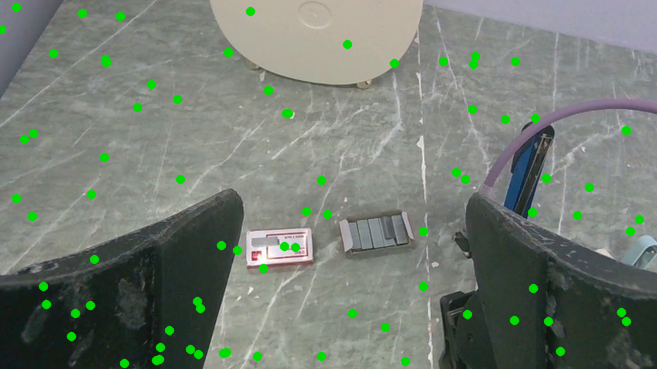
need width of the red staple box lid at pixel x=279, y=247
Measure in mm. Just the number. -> 37
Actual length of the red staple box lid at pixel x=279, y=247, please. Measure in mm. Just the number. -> 69
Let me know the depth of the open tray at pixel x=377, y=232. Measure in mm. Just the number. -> 453
